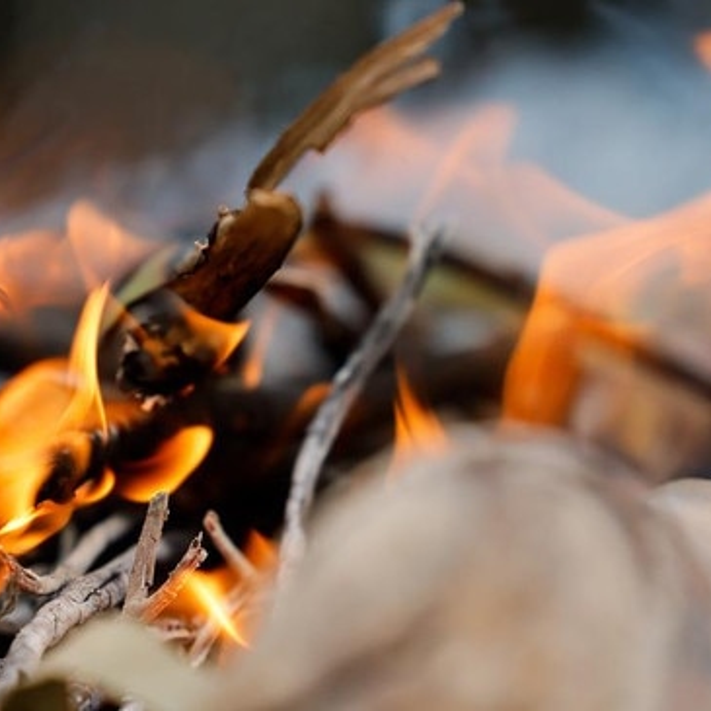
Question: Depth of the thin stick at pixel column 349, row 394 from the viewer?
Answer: 0.431 meters

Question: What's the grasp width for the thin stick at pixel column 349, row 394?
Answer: 0.006 meters

